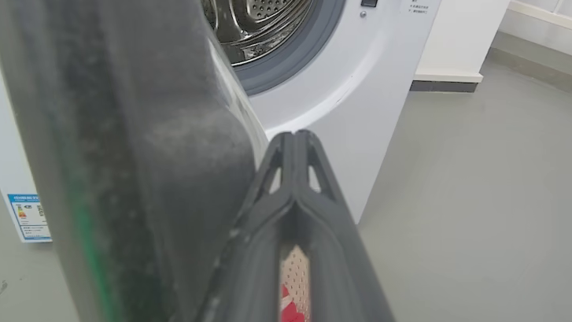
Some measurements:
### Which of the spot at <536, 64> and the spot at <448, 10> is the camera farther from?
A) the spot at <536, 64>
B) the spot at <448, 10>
A

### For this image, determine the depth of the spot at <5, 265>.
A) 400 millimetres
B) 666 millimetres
B

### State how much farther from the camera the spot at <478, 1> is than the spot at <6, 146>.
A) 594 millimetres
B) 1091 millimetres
A

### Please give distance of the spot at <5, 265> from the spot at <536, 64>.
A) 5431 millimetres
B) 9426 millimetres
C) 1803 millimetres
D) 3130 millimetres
C

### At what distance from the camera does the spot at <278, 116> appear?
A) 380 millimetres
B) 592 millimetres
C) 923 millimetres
B

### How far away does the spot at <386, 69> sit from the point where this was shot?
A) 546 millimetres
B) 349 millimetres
A

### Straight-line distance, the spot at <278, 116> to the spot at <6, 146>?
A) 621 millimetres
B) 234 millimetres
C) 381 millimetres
C

